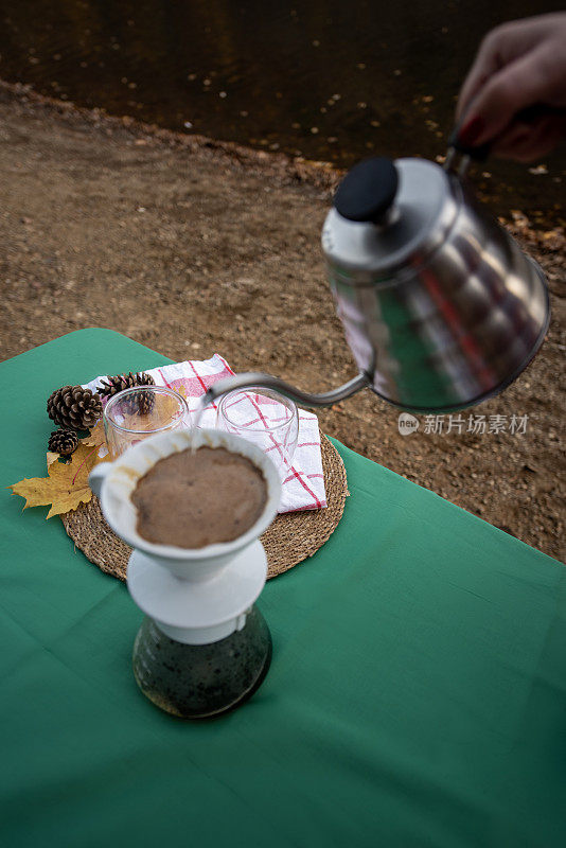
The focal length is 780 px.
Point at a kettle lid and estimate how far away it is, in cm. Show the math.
Pixel: (388, 213)
Endpoints: (324, 249), (449, 178)
Span in the image = √((449 − 324)² + (249 − 178)²) = 144 px
Real span ≈ 9.4 cm
Distance from the camera = focal length × real span ÷ span in the image = 780 × 9.4 ÷ 144 = 50.9 cm
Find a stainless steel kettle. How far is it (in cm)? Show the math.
Pixel: (423, 290)
Endpoints: (394, 163), (452, 408)
Span in the image = √((452 − 394)² + (408 − 163)²) = 252 px
Real span ≈ 17.2 cm
Distance from the camera = focal length × real span ÷ span in the image = 780 × 17.2 ÷ 252 = 53.2 cm
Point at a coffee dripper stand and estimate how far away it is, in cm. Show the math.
Pixel: (193, 592)
Endpoints: (165, 435), (214, 714)
Span in the image = √((214 − 165)² + (714 − 435)²) = 283 px
Real span ≈ 21.7 cm
Distance from the camera = focal length × real span ÷ span in the image = 780 × 21.7 ÷ 283 = 59.8 cm
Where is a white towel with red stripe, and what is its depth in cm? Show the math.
Pixel: (307, 442)
Endpoints: (161, 366), (324, 491)
Span in the image = √((324 − 161)² + (491 − 366)²) = 205 px
Real span ≈ 22.4 cm
Distance from the camera = focal length × real span ÷ span in the image = 780 × 22.4 ÷ 205 = 85.2 cm
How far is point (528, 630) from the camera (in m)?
0.69
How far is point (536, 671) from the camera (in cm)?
66.6
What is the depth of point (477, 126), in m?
0.54
